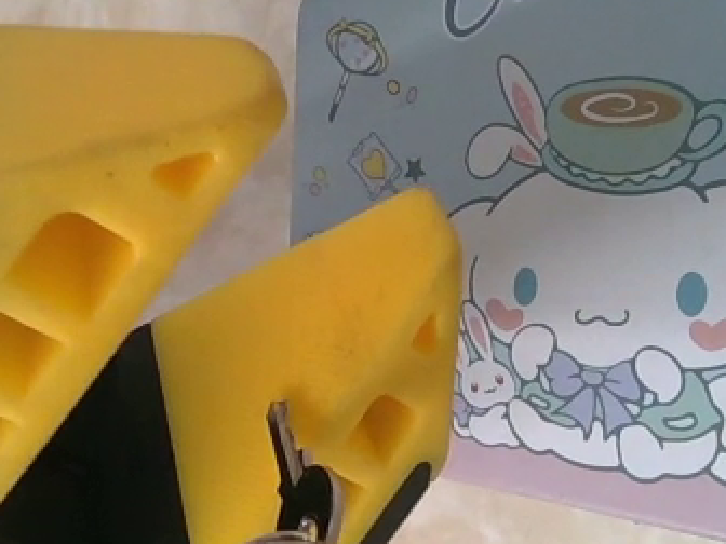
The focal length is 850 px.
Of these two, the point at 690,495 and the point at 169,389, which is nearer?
the point at 169,389

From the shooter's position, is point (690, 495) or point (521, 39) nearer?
point (690, 495)

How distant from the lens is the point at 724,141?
166 mm

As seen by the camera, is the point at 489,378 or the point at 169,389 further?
the point at 489,378

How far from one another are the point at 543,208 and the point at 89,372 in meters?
0.122

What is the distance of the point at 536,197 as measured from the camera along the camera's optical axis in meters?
0.189

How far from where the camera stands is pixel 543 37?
18.9cm

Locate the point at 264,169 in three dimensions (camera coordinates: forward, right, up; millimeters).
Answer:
(349, -41, 42)

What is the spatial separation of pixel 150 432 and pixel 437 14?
122 mm

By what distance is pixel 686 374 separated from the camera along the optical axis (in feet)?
0.554

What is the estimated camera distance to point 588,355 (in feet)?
0.594

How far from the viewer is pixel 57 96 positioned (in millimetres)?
86

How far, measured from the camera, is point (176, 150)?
0.280 ft

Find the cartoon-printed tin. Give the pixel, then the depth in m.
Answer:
[696,154], 0.169 m

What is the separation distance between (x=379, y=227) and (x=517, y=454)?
0.289ft

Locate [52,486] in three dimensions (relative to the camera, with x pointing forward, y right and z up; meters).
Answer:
(0.136, -0.052, -0.036)

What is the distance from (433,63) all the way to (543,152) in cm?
3.7

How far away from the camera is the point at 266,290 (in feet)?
0.436
